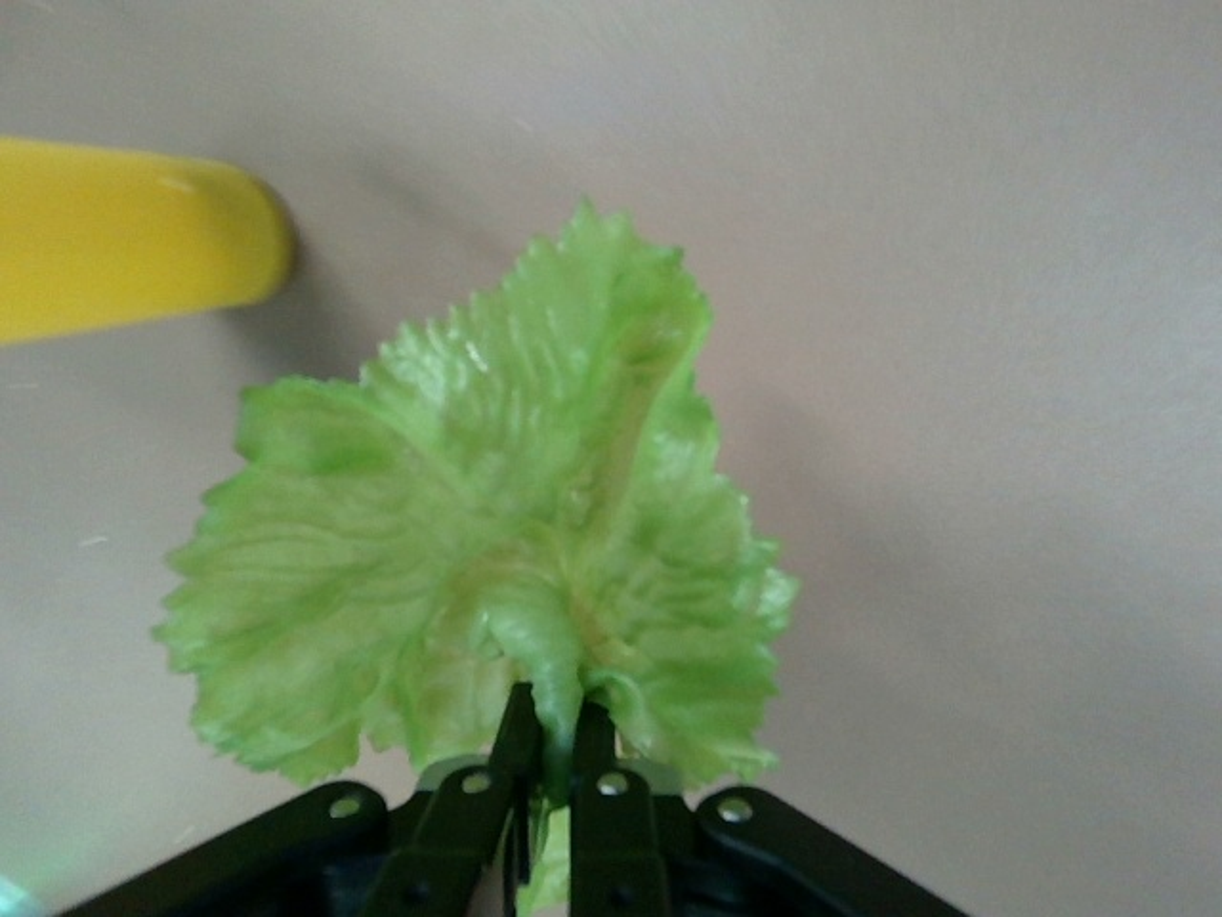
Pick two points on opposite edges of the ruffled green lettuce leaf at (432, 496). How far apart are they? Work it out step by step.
Physical span: about 10.4 cm
Opposite edges: (207, 495), (746, 498)
Apparent span = sqrt((746 - 207)^2 + (498 - 495)^2) = 539 px
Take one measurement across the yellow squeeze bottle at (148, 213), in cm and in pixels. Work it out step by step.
Physical span: about 4.6 cm
Opposite edges: (148, 153), (148, 319)
Apparent span = 319 - 153 = 166 px
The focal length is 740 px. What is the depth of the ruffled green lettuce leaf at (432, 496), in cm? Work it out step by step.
Depth = focal length * physical span / apparent span = 740 * 10.4 / 539 = 14.3 cm
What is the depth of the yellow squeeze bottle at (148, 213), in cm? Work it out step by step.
Depth = focal length * physical span / apparent span = 740 * 4.6 / 166 = 20.5 cm
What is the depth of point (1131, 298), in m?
0.202
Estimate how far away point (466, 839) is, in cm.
10.2
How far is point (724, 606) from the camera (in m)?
0.145
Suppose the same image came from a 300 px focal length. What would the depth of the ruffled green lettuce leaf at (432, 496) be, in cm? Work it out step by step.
Depth = focal length * physical span / apparent span = 300 * 10.4 / 539 = 5.8 cm
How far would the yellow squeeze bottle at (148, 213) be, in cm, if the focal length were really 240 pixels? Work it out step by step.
Depth = focal length * physical span / apparent span = 240 * 4.6 / 166 = 6.7 cm
